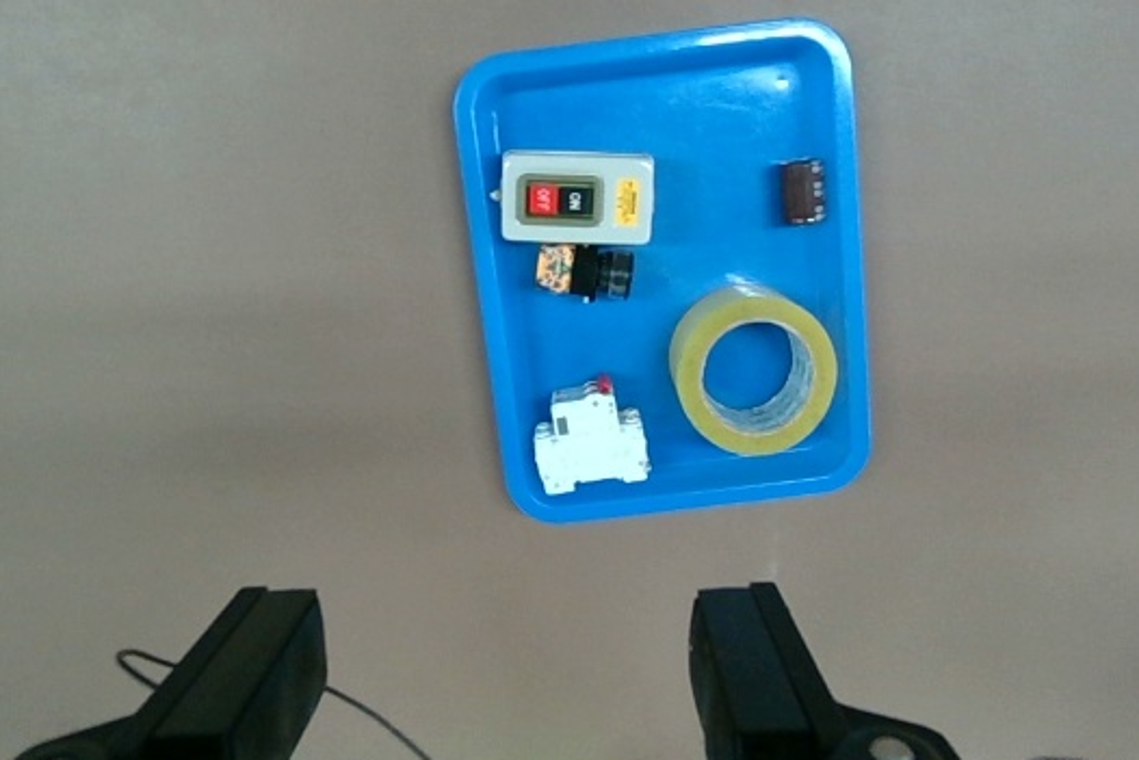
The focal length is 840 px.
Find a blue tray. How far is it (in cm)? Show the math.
Location: (724, 105)
Edges: (646, 38), (701, 504)
Span in pixels = √((701 - 646)² + (504 - 38)²) = 469 px
Physical span ≈ 32.6 cm
Distance = focal length · physical span / span in pixels = 840 · 32.6 / 469 = 58.4 cm
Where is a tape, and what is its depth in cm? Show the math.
Location: (763, 429)
Edges: (691, 309), (812, 430)
Span in pixels = √((812 - 691)² + (430 - 309)²) = 171 px
Physical span ≈ 11.8 cm
Distance = focal length · physical span / span in pixels = 840 · 11.8 / 171 = 58.0 cm
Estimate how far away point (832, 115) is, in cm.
55.6
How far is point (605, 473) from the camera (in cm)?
59.1
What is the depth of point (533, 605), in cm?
65.8
